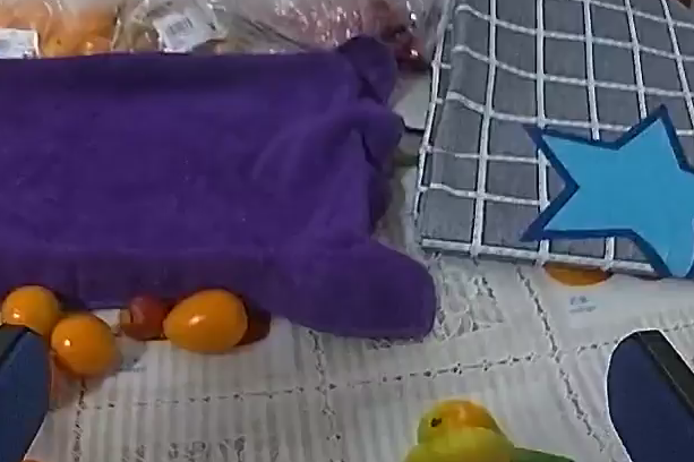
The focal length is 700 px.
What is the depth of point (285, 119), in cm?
50.0
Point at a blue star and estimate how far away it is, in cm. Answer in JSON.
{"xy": [632, 187], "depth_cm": 41.9}
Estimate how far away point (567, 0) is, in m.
0.54
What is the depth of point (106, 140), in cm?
49.0
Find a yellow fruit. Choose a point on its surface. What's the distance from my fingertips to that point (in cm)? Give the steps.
Where the fingertips would meet: pixel (332, 327), depth ≈ 12.9 cm
Yellow fruit: pixel (211, 319), depth ≈ 33.9 cm
Ahead = object depth - fingertip depth = 33.9 - 12.9 = 21.0 cm
Right of the fingertips ≈ -5.9 cm
Down from the fingertips ≈ 5.6 cm
Total distance = √(ahead² + right² + down²) = √(21.0² + (-5.9)² + 5.6²) = 22.5 cm
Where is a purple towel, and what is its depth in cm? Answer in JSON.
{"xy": [103, 181], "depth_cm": 45.2}
